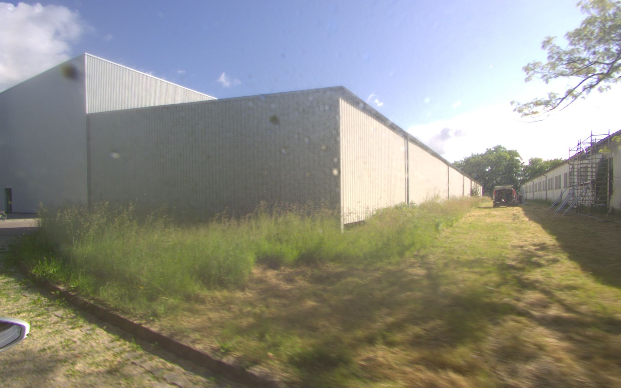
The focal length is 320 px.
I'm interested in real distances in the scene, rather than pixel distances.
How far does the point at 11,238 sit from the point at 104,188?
161 inches

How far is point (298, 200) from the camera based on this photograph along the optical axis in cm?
1005

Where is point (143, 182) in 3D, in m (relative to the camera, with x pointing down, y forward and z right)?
(-0.73, 14.11, -7.46)

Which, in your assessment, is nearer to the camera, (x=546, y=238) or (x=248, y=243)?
(x=248, y=243)

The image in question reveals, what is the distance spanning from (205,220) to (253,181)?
3.09 meters

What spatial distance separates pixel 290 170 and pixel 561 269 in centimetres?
716

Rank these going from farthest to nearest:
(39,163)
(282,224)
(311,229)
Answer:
(39,163)
(282,224)
(311,229)

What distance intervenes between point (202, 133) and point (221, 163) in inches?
62.3

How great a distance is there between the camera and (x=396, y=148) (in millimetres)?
14275

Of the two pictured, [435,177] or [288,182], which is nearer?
[288,182]

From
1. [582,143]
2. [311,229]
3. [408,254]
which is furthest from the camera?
[582,143]

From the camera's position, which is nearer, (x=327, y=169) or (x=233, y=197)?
(x=327, y=169)

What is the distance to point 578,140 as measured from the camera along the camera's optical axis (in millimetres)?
20607

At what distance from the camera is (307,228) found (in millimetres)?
7031

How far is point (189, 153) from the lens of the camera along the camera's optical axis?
12.5 metres

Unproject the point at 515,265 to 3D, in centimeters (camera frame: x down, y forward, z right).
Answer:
(123, 617, 398)

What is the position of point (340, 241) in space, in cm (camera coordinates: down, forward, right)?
(90, 721, 68)

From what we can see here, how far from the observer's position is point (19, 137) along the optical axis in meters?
37.4

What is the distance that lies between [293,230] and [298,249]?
2.67ft

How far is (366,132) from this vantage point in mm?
10996

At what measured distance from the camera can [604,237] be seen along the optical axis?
1014 centimetres

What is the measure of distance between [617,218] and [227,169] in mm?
19415

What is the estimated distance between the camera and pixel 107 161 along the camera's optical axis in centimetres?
1560
